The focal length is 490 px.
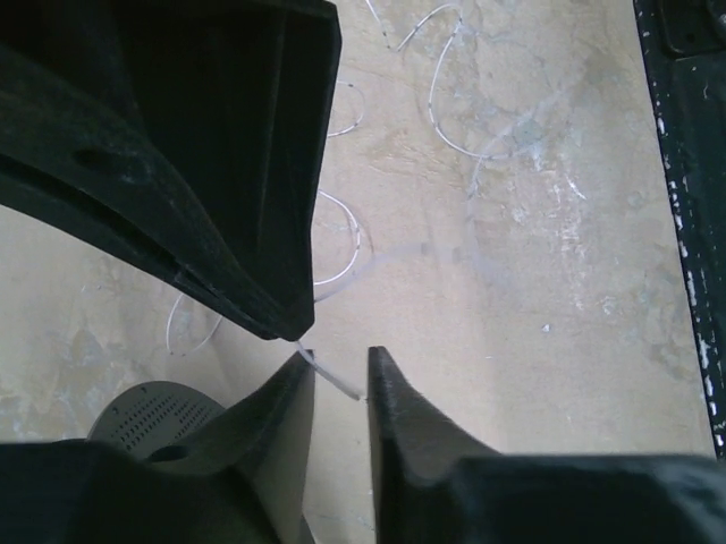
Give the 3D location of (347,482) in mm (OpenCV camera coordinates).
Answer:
(-11, 147, 339)

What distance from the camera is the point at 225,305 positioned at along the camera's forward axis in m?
0.113

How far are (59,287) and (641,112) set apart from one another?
44.7cm

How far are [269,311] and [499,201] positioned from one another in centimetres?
26.6

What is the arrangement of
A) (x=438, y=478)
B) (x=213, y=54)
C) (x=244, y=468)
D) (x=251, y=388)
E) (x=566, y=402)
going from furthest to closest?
(x=251, y=388)
(x=566, y=402)
(x=213, y=54)
(x=244, y=468)
(x=438, y=478)

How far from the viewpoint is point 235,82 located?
0.093 m

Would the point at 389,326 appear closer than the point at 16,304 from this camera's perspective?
Yes

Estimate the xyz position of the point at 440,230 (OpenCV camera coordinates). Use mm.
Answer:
(55, -29, 348)

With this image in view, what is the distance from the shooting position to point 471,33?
357 mm

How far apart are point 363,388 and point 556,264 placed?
0.160 meters

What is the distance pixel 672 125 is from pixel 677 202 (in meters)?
0.055

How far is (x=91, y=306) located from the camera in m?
0.367

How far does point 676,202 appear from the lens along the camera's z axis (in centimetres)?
33.2

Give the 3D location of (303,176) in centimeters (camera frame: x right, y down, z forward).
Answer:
(-1.4, -2.3, 11.9)

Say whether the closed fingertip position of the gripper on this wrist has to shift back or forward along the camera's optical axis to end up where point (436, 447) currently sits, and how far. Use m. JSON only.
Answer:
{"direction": "back", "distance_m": 0.072}

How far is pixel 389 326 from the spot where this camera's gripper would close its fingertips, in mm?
199

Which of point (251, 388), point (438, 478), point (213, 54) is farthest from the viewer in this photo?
point (251, 388)

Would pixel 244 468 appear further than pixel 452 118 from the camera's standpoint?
No

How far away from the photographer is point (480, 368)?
337 mm

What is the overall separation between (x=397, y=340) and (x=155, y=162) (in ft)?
0.944

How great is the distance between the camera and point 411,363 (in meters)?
0.342

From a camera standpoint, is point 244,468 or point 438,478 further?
point 244,468

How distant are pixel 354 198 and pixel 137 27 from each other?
28.4cm

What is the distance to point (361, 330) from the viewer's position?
0.347 meters

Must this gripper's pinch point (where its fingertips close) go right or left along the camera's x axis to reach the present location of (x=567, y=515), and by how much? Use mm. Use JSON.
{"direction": "right", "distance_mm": 19}

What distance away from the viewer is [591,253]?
0.336 meters

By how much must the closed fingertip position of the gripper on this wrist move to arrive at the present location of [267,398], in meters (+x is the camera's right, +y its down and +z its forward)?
(-0.014, 0.000, -0.047)
